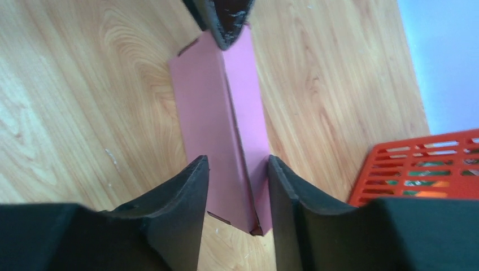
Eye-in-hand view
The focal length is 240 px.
Starting at the middle of the photo, does the path to the red basket near (423, 166) head towards or away from the left border? Answer: away from
If you covered the half of the photo that does show the part of the red basket near (423, 166), which half would stay visible, left or right? Answer: left
